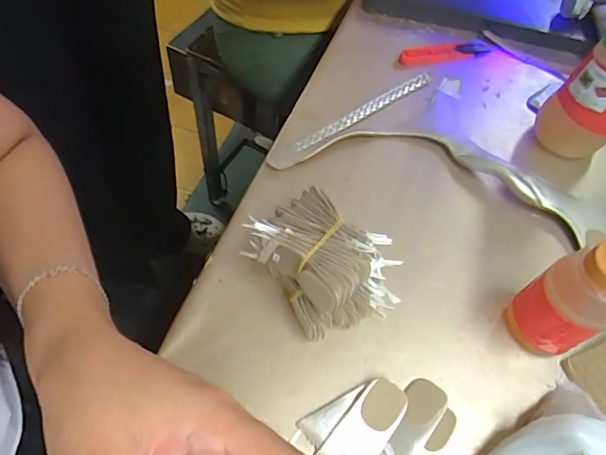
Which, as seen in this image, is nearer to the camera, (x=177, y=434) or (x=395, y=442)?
(x=177, y=434)

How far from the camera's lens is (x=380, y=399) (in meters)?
0.35

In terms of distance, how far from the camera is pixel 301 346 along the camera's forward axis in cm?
37.6

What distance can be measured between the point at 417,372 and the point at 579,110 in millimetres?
275

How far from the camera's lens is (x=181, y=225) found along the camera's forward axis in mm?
1178

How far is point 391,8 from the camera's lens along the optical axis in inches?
23.45

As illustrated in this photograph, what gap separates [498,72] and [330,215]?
31.0 centimetres

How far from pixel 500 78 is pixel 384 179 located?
190 mm

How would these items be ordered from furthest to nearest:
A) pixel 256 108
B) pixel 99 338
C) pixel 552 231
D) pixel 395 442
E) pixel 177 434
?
pixel 256 108, pixel 552 231, pixel 395 442, pixel 99 338, pixel 177 434

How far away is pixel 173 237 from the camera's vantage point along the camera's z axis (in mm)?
1196

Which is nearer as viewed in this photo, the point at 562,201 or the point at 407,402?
the point at 407,402

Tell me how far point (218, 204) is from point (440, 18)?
2.701ft

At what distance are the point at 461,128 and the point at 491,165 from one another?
0.07m

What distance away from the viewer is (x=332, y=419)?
34.5cm

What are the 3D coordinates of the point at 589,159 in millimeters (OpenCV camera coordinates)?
(275, -66, 480)

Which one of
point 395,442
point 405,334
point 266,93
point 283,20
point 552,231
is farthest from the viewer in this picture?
point 266,93

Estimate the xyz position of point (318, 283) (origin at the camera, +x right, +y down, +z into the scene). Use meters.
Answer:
(0.010, 0.038, 0.331)

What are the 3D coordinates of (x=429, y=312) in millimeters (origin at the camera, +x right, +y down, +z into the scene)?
(100, 67, 394)

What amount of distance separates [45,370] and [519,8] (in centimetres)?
61.7

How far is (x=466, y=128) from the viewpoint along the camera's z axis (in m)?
0.51

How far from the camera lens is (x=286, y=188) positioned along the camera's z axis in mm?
459

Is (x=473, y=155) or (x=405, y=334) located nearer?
(x=405, y=334)

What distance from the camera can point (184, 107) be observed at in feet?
4.27
